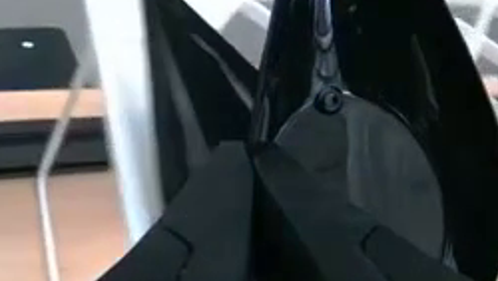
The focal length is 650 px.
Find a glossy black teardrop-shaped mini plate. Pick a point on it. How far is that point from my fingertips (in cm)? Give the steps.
Where the fingertips would meet: at (251, 177), depth ~ 11.0 cm
Glossy black teardrop-shaped mini plate: at (371, 104), depth ~ 12.2 cm
Ahead = object depth - fingertip depth = 12.2 - 11.0 = 1.2 cm
Right of the fingertips ~ 2.4 cm
Down from the fingertips ~ -1.2 cm
Total distance = sqrt(ahead**2 + right**2 + down**2) = sqrt(1.2**2 + 2.4**2 + (-1.2)**2) = 2.9 cm
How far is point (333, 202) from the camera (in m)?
0.08
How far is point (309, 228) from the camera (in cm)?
7.4
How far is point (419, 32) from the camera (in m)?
0.12
